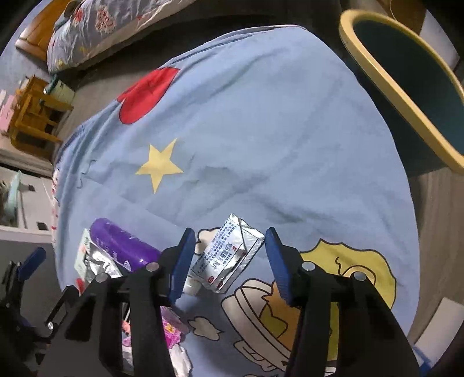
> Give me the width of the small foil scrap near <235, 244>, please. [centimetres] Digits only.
3.2
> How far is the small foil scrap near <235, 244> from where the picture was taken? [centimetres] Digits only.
12.2
